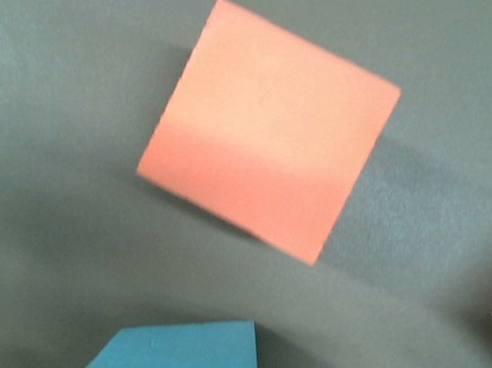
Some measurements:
From this photo, how wide is the orange block @ column 271, row 124?
[a] 6.0cm
[b] 4.0cm
[c] 1.9cm
[d] 2.7cm
a
Range to the orange block @ column 271, row 124?
[a] 26.8cm
[b] 52.6cm
[c] 13.7cm
c
